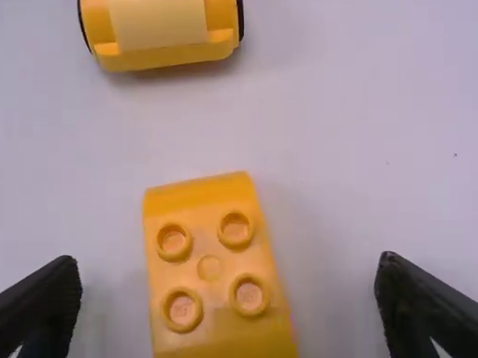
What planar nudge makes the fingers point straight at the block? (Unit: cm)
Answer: left: 0.3 cm, up: 0.8 cm
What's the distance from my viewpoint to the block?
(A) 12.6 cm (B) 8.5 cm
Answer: B
